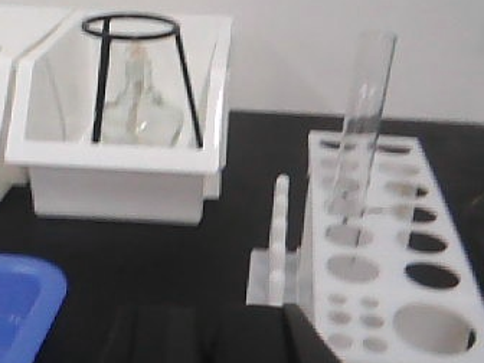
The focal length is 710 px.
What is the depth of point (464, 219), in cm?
58.0
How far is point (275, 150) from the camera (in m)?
0.696
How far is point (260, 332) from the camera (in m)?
0.105
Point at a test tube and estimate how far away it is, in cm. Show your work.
Pixel: (362, 102)
Edge pixels: (343, 121), (379, 127)
Span in the image = √((379 − 343)² + (127 − 121)²) = 36 px
Real span ≈ 1.9 cm
Depth = focal length × real span ÷ span in the image = 710 × 1.9 ÷ 36 = 37.5 cm
